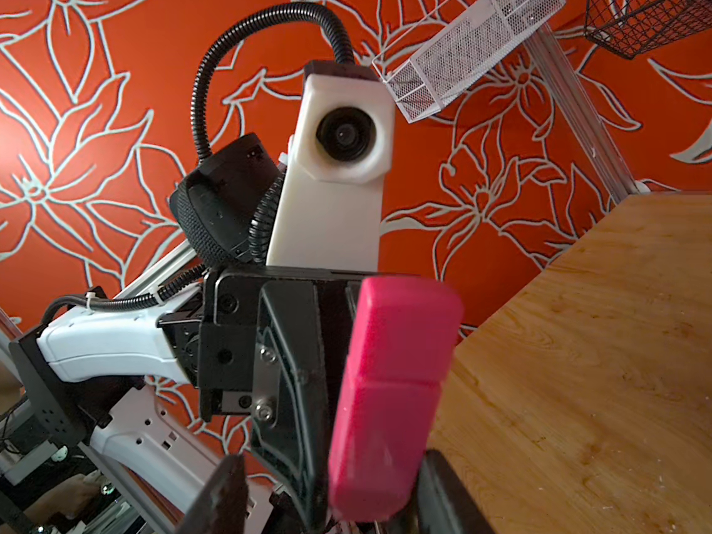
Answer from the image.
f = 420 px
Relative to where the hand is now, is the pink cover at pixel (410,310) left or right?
right
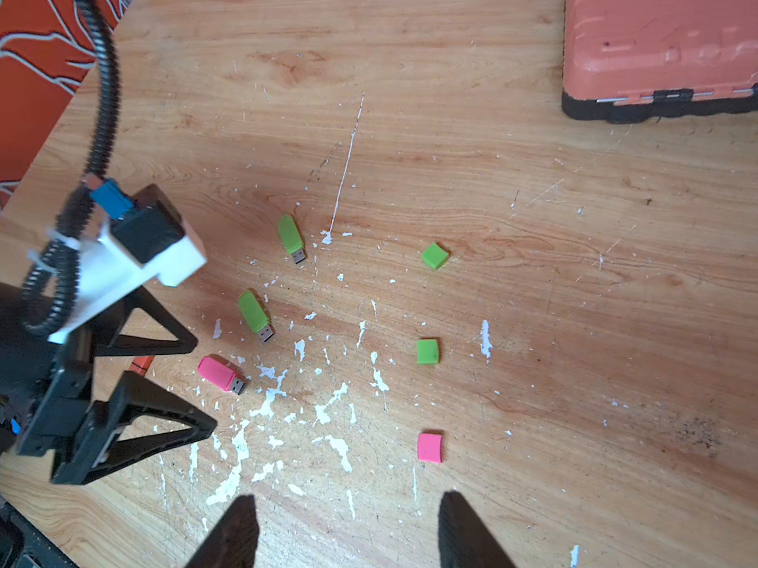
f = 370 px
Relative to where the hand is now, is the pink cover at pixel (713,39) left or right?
right
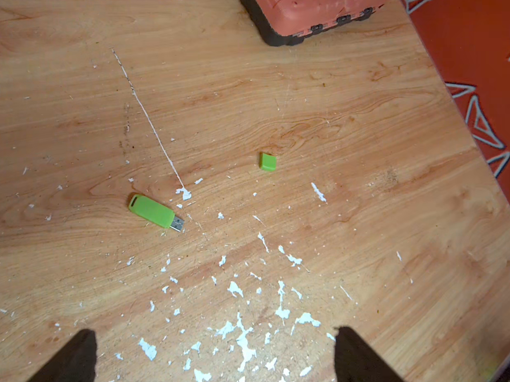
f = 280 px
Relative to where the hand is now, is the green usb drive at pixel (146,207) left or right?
left
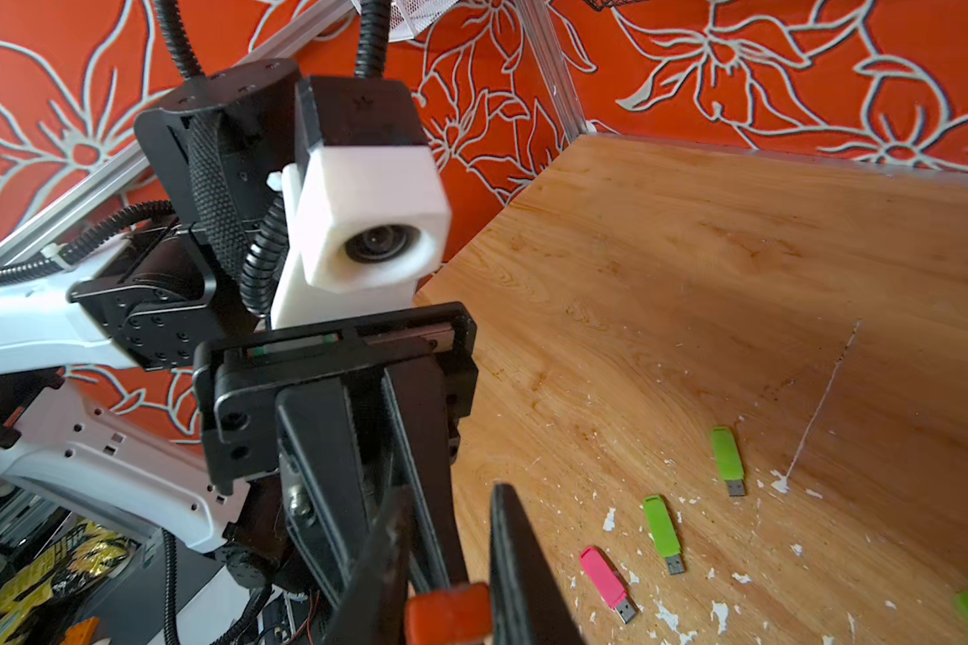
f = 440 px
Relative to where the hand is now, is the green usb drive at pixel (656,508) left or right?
right
